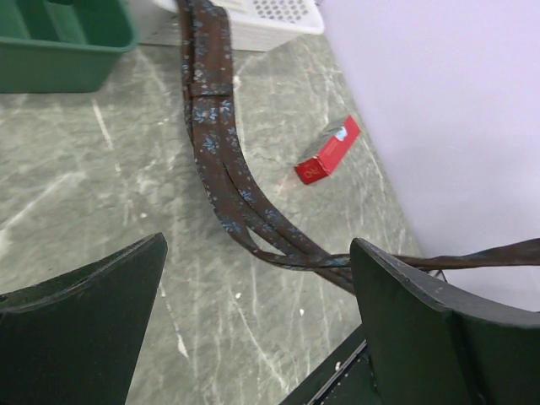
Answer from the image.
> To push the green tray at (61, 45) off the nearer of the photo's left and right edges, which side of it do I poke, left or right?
Right.
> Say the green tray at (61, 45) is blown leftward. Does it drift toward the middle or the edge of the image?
The edge.
